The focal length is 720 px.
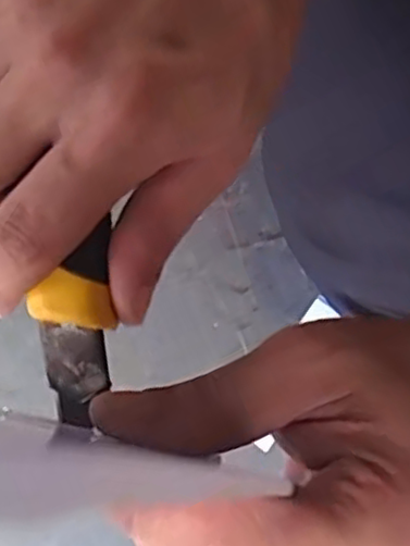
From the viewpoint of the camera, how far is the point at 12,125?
19.6cm

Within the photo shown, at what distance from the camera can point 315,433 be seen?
0.190 meters

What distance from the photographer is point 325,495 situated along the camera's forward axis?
0.558 feet

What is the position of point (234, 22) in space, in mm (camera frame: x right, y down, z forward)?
(8, -71, 200)

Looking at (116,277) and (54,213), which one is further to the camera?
(116,277)

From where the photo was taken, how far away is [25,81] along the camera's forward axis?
0.634ft

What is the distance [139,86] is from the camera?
0.189 m

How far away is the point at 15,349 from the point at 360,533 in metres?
0.495

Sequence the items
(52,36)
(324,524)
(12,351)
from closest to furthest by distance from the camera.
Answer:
1. (324,524)
2. (52,36)
3. (12,351)

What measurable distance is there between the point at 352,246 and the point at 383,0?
0.479 ft

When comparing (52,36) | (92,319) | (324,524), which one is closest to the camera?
(324,524)

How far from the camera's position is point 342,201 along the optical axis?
0.397 metres

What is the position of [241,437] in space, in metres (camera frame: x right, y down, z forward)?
(0.010, 0.043, 0.191)

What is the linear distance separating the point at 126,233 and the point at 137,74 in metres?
0.048

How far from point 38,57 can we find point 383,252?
27.0cm

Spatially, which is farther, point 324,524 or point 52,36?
point 52,36

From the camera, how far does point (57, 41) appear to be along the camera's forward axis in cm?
18.9

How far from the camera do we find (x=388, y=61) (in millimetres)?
336

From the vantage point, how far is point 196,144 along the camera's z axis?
20.2cm

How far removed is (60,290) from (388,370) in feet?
0.311

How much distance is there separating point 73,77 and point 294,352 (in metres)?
0.095

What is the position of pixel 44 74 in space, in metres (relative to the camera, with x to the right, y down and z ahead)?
(-0.043, -0.053, 0.190)

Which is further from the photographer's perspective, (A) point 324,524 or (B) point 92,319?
(B) point 92,319
